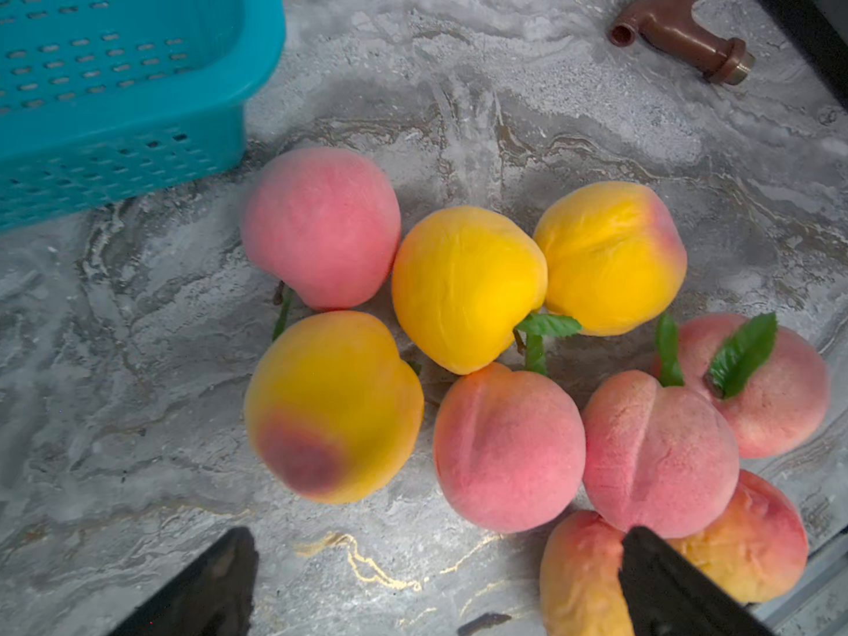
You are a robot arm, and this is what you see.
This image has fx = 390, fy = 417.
Which one is closer to the lens, the orange-red peach at (x=510, y=437) or the teal basket, in this image? -> the teal basket
Am I right that the orange-red peach at (x=510, y=437) is wider than 110 millimeters? True or false? -> false
